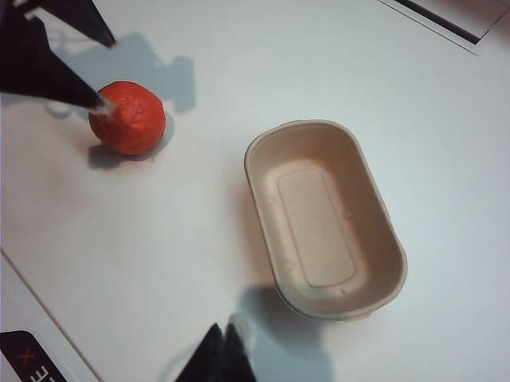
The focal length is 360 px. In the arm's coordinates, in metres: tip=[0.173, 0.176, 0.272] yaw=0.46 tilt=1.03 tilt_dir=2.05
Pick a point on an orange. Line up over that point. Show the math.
Orange: pixel (128, 117)
Going straight down, the gripper lands at: (258, 365)
Offset right in the picture ≈ -0.129 m
Offset up in the picture ≈ 0.211 m
Picture right, in the arm's axes = (cos(yaw), sin(yaw)) = (cos(0.46), sin(0.46)) = (0.896, 0.444)
Picture up, in the arm's axes = (-sin(yaw), cos(yaw)) = (-0.444, 0.896)
Move = offset right × picture right + offset up × picture up = -0.129 × (0.896, 0.444) + 0.211 × (-0.444, 0.896) = (-0.209, 0.132) m
Goal = tip + move = (0.173, 0.176) + (-0.209, 0.132) = (-0.036, 0.308) m
Distance to move = √((-0.209)² + 0.132²) = 0.247 m
Lined up before the move (within 0.02 m)? 0.247 ≥ 0.02, so no
